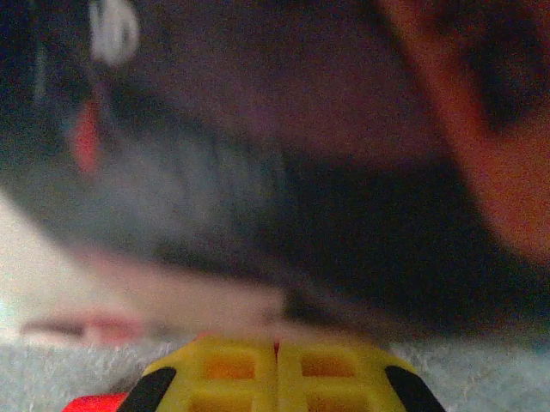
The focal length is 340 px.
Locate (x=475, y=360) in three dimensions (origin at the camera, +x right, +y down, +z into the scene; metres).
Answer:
(0.071, 0.057, 0.120)

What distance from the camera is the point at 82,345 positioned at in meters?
0.192

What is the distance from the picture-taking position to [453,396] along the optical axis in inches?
4.82

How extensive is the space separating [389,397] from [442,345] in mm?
84

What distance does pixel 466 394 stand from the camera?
121 millimetres

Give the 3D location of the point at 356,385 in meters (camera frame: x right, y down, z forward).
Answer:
(0.014, 0.032, 0.059)

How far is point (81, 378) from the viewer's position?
19.3cm

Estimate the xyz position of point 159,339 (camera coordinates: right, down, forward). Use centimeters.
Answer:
(-6.1, 7.0, 17.2)

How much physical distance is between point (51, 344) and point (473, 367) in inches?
8.90

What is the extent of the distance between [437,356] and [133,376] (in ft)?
0.499

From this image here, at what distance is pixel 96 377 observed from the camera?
0.189 m

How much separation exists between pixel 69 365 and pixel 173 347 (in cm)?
8.0

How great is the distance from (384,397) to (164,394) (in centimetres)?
3.7

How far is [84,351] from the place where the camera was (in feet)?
0.630

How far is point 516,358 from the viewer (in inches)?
4.54

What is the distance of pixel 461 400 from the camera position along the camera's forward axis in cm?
12.2

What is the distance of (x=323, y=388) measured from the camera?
2.30 inches

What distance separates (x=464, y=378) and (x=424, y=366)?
13 millimetres
